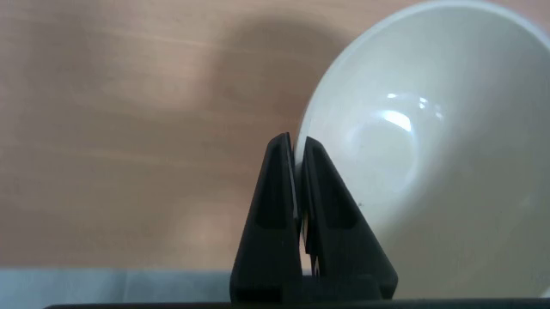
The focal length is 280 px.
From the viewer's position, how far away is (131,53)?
16.9 cm

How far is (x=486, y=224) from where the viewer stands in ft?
0.501

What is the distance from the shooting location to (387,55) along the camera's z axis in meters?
0.137

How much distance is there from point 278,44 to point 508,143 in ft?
0.502

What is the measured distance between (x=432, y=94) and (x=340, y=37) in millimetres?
84

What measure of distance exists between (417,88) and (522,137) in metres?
0.060

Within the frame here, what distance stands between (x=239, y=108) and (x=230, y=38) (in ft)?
0.174

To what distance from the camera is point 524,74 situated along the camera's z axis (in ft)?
0.450

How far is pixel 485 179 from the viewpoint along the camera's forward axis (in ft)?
0.524

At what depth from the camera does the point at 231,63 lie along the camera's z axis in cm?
18.3

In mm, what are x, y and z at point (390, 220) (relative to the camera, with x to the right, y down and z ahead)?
(71, 38, 173)

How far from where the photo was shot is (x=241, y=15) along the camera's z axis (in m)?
0.197

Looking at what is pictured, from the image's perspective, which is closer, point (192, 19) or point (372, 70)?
point (372, 70)

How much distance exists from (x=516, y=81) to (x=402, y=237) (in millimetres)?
103

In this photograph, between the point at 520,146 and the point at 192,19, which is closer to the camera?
the point at 520,146

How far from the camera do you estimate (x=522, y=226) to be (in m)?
0.141

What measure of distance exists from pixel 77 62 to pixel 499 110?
0.794 feet

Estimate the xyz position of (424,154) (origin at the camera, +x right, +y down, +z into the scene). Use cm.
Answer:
(9.3, -0.3, 17.5)

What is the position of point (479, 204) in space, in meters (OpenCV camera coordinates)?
(0.117, 0.026, 0.158)

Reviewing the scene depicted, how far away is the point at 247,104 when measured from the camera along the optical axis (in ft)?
0.583
